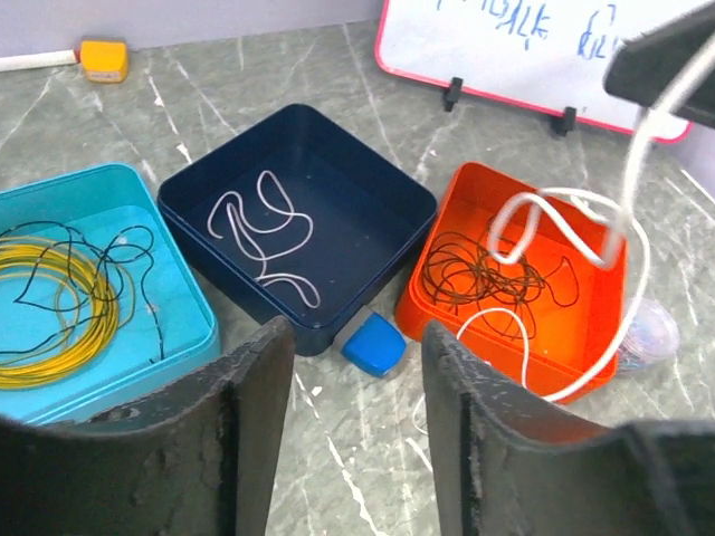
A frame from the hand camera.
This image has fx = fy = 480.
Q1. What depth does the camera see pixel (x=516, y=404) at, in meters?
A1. 0.080 m from the camera.

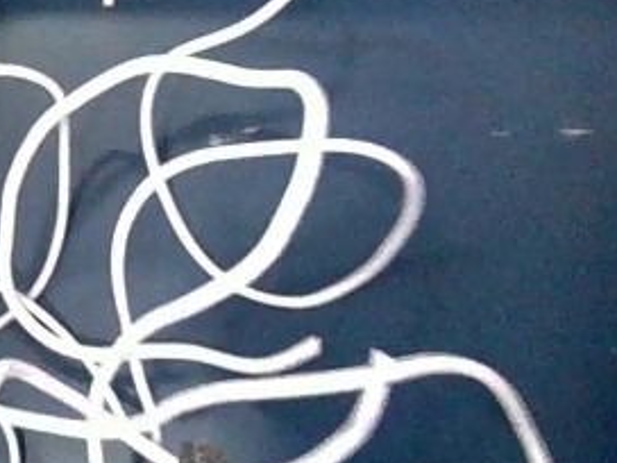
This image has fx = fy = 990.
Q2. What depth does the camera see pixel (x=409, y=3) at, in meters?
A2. 0.199 m from the camera.

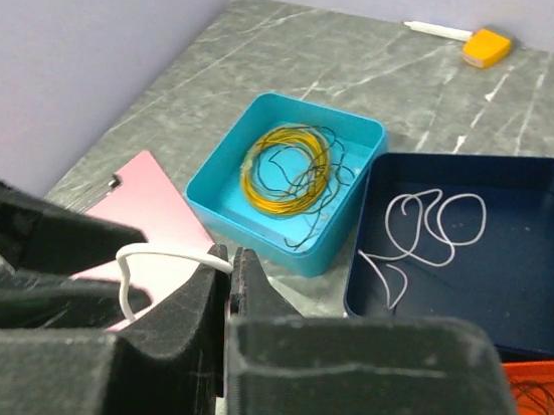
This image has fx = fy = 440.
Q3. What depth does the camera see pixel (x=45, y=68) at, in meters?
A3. 0.622 m from the camera.

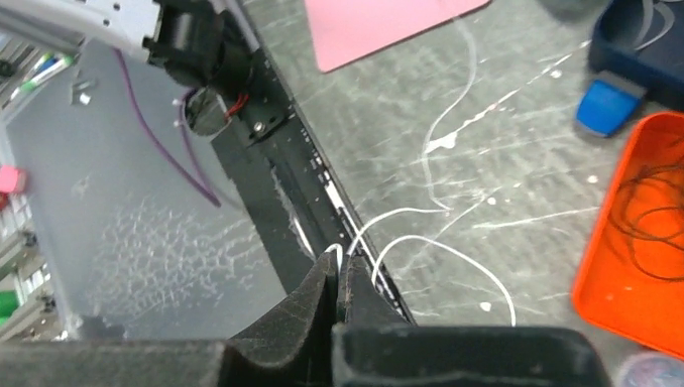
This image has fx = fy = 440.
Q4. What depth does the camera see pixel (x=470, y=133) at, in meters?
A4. 0.461 m from the camera.

